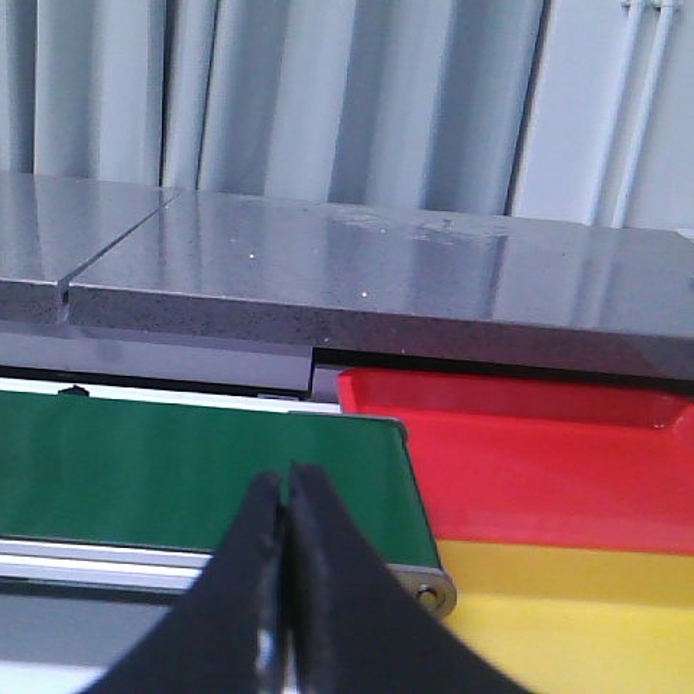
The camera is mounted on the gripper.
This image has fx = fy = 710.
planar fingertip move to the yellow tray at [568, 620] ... 15.9 centimetres right / 22.0 centimetres down
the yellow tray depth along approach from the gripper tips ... 21.6 centimetres
